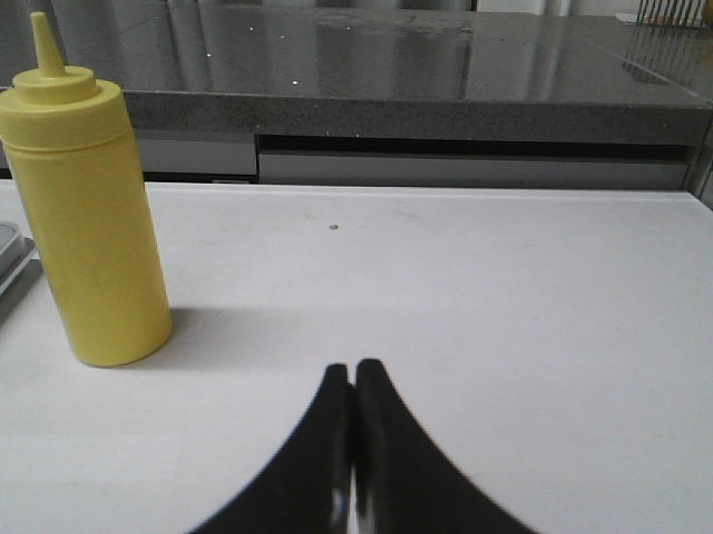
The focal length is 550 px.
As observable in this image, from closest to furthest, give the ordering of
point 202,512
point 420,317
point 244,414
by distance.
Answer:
point 202,512, point 244,414, point 420,317

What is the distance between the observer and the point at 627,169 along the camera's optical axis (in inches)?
23.04

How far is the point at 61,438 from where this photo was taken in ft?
0.97

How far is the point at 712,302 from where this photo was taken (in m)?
0.42

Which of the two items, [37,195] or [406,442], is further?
[37,195]

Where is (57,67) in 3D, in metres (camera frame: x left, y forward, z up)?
(0.147, 0.275, 0.093)

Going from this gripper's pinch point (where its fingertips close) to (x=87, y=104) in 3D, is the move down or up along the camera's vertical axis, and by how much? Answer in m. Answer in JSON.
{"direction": "up", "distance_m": 0.107}

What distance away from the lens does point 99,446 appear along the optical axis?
0.29 meters

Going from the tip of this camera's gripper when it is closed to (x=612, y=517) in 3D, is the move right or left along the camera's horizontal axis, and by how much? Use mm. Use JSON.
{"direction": "right", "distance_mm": 121}

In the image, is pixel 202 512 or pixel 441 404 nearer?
pixel 202 512

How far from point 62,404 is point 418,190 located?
382 mm

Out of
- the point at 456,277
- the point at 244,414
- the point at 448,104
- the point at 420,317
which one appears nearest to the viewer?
the point at 244,414

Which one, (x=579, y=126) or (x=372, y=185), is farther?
(x=372, y=185)

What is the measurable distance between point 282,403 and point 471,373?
0.12 metres

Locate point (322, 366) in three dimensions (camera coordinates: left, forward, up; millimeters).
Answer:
(19, 348, -71)

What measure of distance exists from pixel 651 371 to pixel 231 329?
10.82 inches

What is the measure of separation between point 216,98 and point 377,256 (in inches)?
8.71

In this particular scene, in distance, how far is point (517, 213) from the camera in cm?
53.8

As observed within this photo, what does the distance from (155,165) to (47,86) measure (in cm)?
31.6

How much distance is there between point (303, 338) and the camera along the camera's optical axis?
37.1cm

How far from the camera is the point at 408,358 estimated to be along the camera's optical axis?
356 millimetres

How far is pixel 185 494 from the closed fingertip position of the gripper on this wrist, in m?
0.19

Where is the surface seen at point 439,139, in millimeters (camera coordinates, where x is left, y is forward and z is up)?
(-86, 547, 114)

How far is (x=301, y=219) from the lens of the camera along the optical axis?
517 mm

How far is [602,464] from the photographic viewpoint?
0.29m

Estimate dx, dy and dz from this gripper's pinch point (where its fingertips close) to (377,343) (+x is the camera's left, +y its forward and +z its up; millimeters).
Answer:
(-13, 252, -28)

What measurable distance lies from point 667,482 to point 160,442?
0.26 metres
